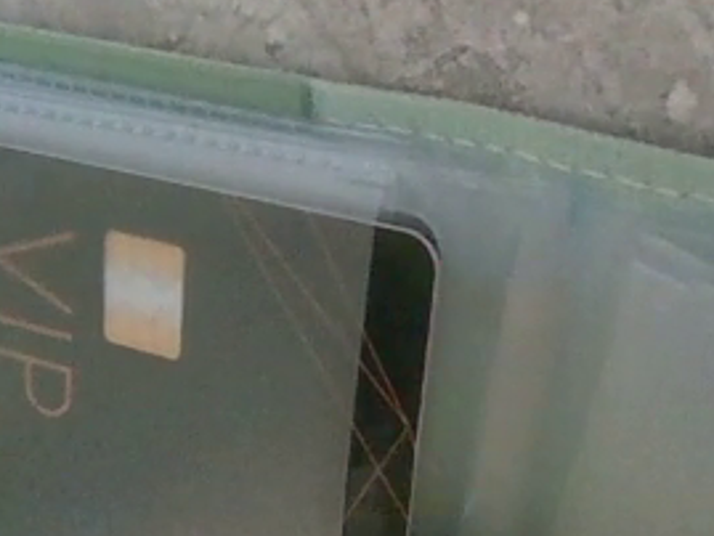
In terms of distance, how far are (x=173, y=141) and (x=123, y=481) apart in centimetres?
3.5

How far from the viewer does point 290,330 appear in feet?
0.301

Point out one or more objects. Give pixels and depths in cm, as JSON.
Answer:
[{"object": "card holder", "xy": [75, 67], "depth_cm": 10.4}]

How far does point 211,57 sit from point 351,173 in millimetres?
23

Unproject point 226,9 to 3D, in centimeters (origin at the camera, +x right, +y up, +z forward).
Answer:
(-1.2, 2.4, 9.8)

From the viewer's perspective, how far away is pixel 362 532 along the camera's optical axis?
0.095m

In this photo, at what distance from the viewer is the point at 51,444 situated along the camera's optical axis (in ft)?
0.351

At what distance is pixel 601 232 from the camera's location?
0.083 m

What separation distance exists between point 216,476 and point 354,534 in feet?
0.047

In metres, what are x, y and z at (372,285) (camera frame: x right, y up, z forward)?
(0.001, -0.001, 0.088)

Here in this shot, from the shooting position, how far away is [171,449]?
0.101 m

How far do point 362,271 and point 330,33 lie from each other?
0.022 meters

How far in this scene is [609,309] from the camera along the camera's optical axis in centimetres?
8.4

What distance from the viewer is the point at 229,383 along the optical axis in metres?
0.096

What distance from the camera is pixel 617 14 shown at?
81mm

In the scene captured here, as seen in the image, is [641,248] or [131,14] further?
[131,14]
